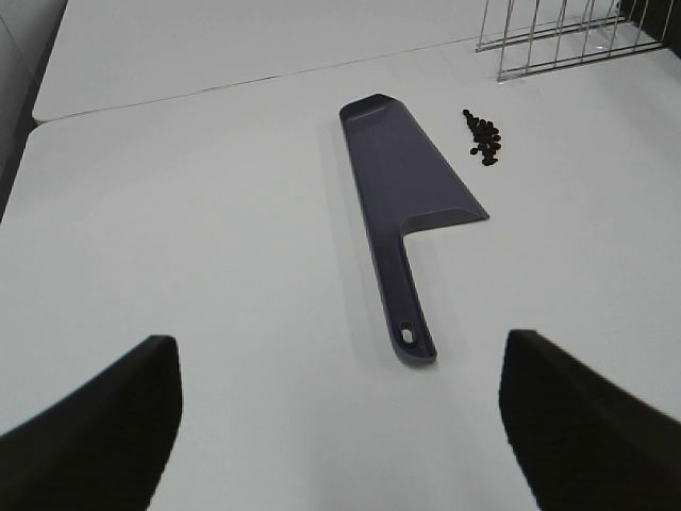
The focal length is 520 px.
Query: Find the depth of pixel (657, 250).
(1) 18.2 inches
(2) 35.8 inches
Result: 1
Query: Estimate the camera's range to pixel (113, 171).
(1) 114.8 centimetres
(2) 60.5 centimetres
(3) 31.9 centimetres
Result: 2
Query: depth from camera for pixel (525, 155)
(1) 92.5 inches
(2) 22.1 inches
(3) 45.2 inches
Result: 2
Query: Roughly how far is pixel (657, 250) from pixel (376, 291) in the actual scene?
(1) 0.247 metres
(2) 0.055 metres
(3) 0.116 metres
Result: 1
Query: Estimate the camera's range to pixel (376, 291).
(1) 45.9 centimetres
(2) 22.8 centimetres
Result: 1
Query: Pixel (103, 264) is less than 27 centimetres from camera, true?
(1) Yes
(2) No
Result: 2
